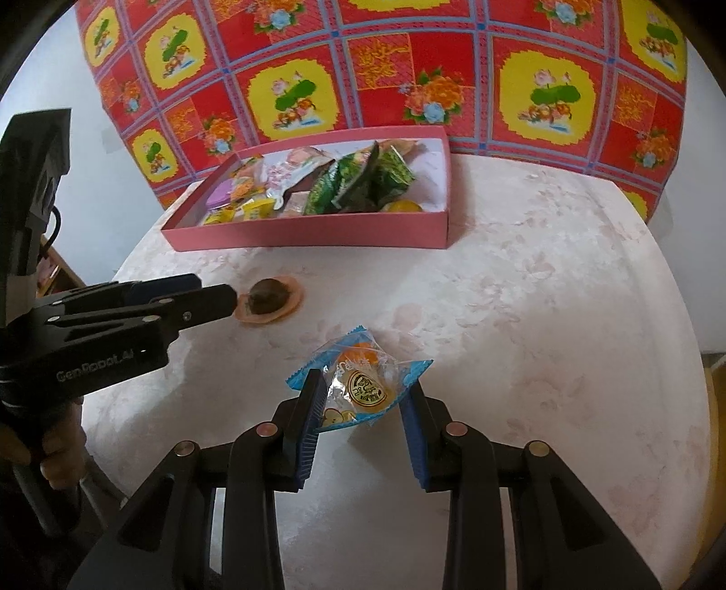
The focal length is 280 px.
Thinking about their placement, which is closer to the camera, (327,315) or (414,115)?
(327,315)

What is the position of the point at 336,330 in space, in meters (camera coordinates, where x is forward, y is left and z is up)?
(0.163, 0.016, -0.016)

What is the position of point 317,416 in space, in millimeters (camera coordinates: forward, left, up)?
(93, 16, -40)

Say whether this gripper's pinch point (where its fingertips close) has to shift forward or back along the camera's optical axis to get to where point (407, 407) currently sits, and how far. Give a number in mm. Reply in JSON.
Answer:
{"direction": "back", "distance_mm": 37}

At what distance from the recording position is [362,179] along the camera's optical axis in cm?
17.5

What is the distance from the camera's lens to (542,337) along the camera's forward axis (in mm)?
135

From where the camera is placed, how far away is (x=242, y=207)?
241 mm

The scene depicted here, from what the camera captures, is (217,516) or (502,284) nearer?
(217,516)

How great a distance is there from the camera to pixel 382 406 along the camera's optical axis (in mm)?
98

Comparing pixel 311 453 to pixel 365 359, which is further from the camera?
pixel 365 359

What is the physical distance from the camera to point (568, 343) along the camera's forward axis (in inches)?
5.05

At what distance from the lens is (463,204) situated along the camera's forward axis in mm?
214

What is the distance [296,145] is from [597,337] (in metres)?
0.36

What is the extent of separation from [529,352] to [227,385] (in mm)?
177

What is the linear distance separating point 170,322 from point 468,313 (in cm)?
15.4

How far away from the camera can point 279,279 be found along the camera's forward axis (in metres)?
0.19

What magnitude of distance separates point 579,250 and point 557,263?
0.03 meters

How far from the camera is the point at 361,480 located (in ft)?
0.37

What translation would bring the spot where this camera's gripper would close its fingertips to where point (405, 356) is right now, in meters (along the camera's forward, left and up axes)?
(0.017, -0.021, 0.009)

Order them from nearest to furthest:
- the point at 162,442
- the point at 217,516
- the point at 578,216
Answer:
1. the point at 217,516
2. the point at 162,442
3. the point at 578,216

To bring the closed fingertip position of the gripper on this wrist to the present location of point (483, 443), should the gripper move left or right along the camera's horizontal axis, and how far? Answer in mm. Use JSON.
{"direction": "right", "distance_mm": 33}

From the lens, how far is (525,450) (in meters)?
0.06

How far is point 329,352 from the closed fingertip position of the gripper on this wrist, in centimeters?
2.2

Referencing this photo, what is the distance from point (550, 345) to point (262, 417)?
165mm

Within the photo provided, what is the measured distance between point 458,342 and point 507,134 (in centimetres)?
25.7

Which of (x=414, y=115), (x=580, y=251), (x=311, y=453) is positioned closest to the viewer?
(x=311, y=453)

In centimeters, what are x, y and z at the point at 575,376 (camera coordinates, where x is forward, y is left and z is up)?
(11.7, -11.5, -3.9)
